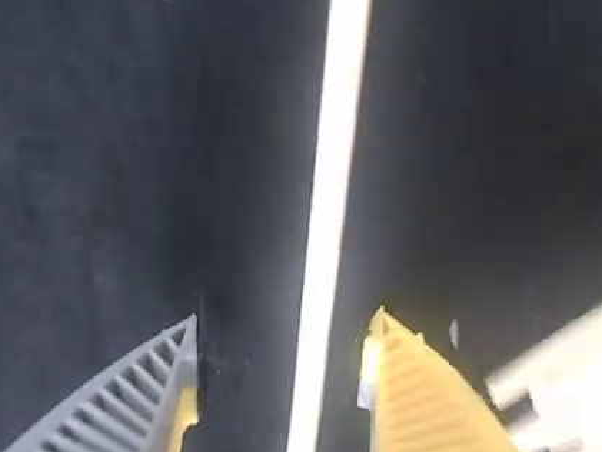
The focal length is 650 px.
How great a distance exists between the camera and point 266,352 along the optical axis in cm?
12.9

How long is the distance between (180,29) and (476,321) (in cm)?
7.8

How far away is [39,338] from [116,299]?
17 mm

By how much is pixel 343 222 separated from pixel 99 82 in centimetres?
4.8

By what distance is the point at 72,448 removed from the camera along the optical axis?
0.09m

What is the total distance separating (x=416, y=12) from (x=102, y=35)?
0.05 m

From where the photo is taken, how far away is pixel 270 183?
113 mm

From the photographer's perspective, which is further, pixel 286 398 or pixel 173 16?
pixel 286 398

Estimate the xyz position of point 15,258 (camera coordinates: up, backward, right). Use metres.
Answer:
(-0.006, -0.115, -0.051)

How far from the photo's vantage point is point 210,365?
12.9cm

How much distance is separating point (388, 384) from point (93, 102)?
6.7 centimetres

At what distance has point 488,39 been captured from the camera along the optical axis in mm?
106

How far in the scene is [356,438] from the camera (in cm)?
14.1

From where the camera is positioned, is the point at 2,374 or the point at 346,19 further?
the point at 2,374

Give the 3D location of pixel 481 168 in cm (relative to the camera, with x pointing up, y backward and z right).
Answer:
(1.0, -11.6, 3.1)

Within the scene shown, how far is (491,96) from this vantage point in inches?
4.34

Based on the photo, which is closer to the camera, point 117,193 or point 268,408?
point 117,193

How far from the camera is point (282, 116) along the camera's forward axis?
0.356ft

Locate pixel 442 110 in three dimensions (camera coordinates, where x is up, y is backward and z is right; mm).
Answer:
(19, -110, 24)

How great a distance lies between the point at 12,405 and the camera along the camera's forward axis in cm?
12.8
